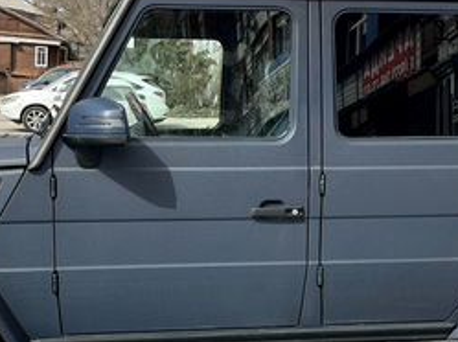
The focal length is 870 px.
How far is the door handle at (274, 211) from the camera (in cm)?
366.6
